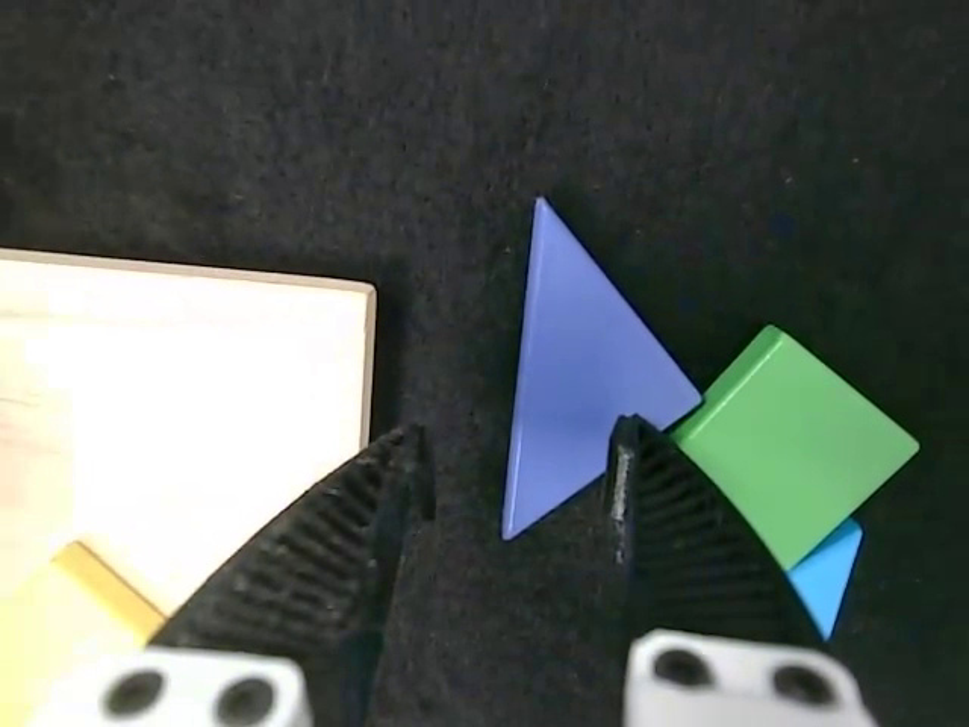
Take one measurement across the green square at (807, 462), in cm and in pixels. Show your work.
Physical size ≈ 3.6 cm
Edge pixels: (721, 376), (855, 510)
Size in the image = √((855 - 721)² + (510 - 376)²) = 190 px
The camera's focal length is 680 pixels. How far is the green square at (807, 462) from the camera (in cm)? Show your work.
Distance = focal length × physical size / size in the image = 680 × 3.6 / 190 = 12.9 cm
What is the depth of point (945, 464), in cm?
13.8
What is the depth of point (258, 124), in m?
0.123
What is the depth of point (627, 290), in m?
0.130
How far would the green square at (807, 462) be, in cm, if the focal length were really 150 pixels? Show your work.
Distance = focal length × physical size / size in the image = 150 × 3.6 / 190 = 2.8 cm
